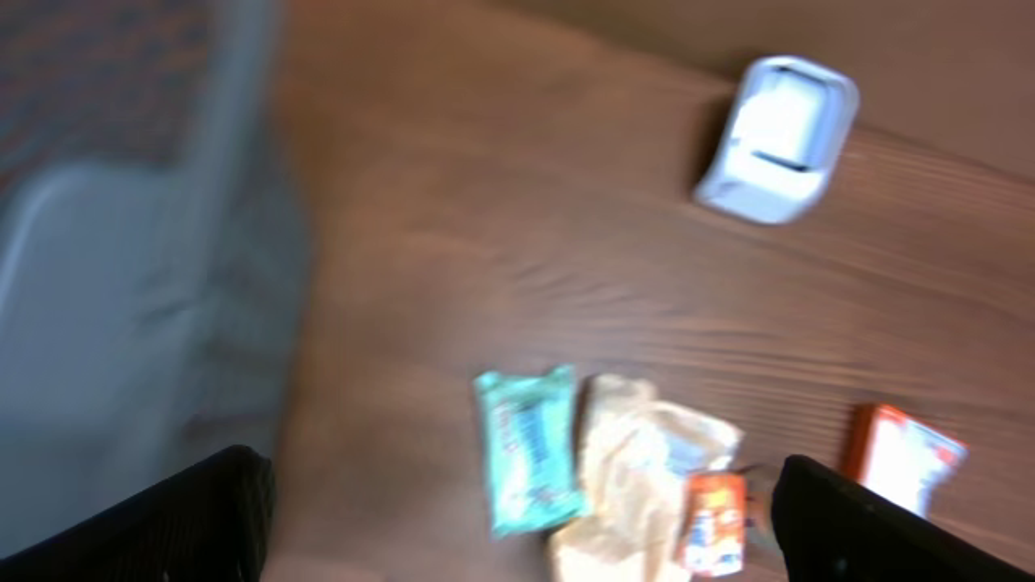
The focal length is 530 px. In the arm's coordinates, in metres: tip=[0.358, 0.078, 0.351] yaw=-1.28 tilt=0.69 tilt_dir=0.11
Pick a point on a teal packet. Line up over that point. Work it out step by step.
Teal packet: pixel (537, 500)
Spot straight below the gripper: (456, 426)
Offset right in the image ≈ 0.066 m
Offset up in the image ≈ -0.056 m
Image right, in the arm's axes = (cos(yaw), sin(yaw)) = (cos(-1.28), sin(-1.28)) = (0.287, -0.958)
Image up, in the arm's axes = (-sin(yaw), cos(yaw)) = (0.958, 0.287)
Move = offset right * image right + offset up * image up = 0.066 * (0.287, -0.958) + (-0.056) * (0.958, 0.287) = (-0.035, -0.079) m
New position = tip + move = (0.358, 0.078) + (-0.035, -0.079) = (0.323, -0.001) m
Length of the move = sqrt((-0.035)^2 + (-0.079)^2) = 0.086 m
Lined up already (within 0.02 m)? 0.086 >= 0.02, so no
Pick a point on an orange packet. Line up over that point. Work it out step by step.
Orange packet: pixel (709, 555)
Spot straight below the gripper: (456, 426)
Offset right in the image ≈ 0.196 m
Offset up in the image ≈ -0.095 m
Image right, in the arm's axes = (cos(yaw), sin(yaw)) = (cos(-1.28), sin(-1.28)) = (0.287, -0.958)
Image up, in the arm's axes = (-sin(yaw), cos(yaw)) = (0.958, 0.287)
Move = offset right * image right + offset up * image up = 0.196 * (0.287, -0.958) + (-0.095) * (0.958, 0.287) = (-0.035, -0.215) m
New position = tip + move = (0.358, 0.078) + (-0.035, -0.215) = (0.323, -0.137) m
Length of the move = sqrt((-0.035)^2 + (-0.215)^2) = 0.218 m
Lined up already (within 0.02 m)? 0.218 >= 0.02, so no
